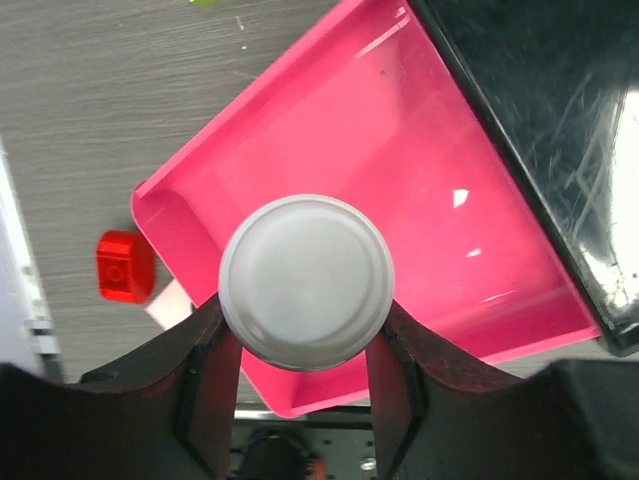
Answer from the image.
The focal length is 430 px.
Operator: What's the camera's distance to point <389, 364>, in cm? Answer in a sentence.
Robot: The distance from the camera to point <389, 364> is 9.5 centimeters.
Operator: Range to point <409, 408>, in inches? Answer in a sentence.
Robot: Point <409, 408> lies at roughly 3.0 inches from the camera.
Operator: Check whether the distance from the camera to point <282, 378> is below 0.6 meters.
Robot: yep
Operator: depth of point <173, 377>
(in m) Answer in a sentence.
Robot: The range from the camera to point <173, 377> is 0.070 meters.
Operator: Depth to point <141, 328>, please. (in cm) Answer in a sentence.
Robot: Point <141, 328> appears at a camera distance of 41.5 centimeters.
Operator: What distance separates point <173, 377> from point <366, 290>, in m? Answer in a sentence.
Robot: The distance of point <173, 377> from point <366, 290> is about 0.047 meters.
